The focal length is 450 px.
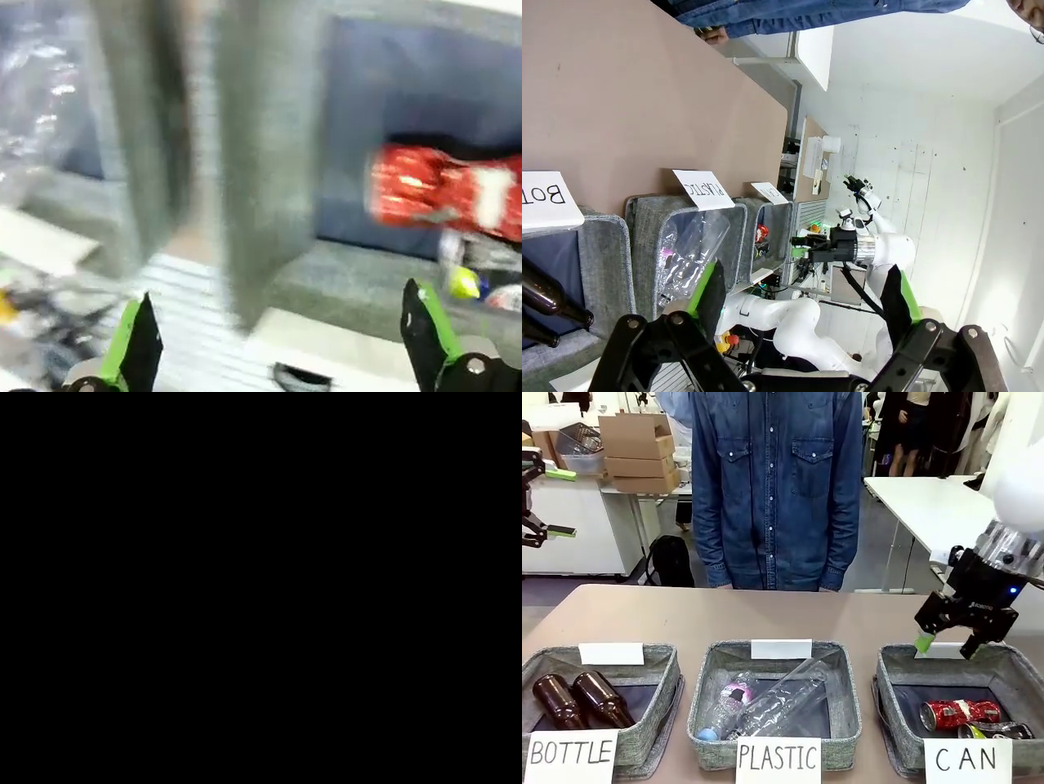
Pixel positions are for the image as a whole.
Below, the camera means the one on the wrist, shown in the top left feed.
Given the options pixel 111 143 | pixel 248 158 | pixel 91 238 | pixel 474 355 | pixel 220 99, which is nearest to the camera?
pixel 474 355

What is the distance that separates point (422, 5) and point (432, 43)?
0.087 feet

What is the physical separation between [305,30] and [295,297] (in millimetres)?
182

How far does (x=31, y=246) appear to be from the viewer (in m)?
0.353

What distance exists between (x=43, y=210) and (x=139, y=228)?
0.513ft

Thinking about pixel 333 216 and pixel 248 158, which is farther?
pixel 333 216

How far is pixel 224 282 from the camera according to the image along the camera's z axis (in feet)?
0.873

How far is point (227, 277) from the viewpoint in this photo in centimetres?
26.4

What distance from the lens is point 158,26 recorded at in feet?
0.922

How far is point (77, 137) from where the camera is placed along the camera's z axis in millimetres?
377

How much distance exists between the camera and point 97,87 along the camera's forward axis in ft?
0.756

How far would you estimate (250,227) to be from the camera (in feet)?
0.974

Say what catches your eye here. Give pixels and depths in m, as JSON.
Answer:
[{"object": "basket", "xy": [264, 151], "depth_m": 0.290}, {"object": "red can", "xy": [477, 195], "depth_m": 0.246}, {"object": "dark can", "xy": [512, 286], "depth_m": 0.254}]

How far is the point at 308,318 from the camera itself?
0.304 m

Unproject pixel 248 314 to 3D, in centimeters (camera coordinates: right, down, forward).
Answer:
(-0.8, 7.7, 28.9)

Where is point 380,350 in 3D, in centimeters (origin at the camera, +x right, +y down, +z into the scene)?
(7.8, 9.9, 27.6)

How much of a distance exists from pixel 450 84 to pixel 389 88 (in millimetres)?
38

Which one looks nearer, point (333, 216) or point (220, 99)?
point (220, 99)
